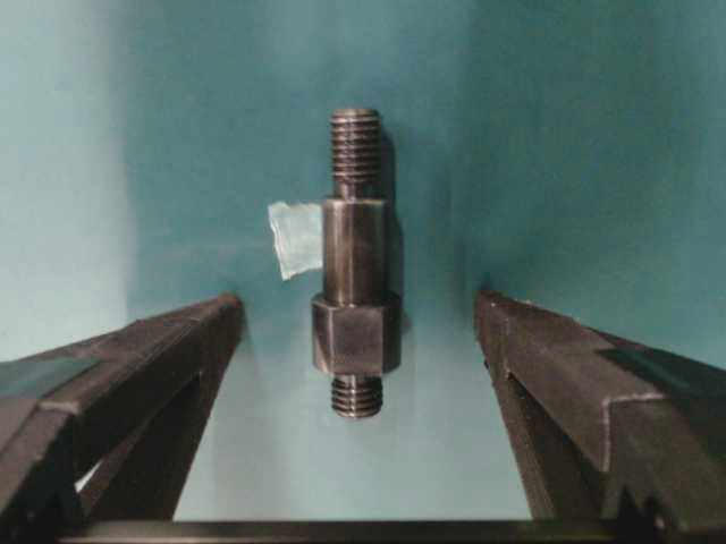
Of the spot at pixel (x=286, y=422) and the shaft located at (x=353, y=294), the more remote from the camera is the spot at pixel (x=286, y=422).
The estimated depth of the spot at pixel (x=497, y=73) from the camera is 15.1 centimeters.
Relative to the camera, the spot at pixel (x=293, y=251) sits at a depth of 16.1 centimeters.
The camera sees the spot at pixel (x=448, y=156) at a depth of 15.8 centimeters.
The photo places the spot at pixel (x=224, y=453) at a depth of 17.8 centimeters.
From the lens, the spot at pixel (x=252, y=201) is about 16.1 centimeters away.
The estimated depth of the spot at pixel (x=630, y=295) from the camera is 17.1 centimeters.
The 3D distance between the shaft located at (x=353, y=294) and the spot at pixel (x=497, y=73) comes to 5.4 centimeters.
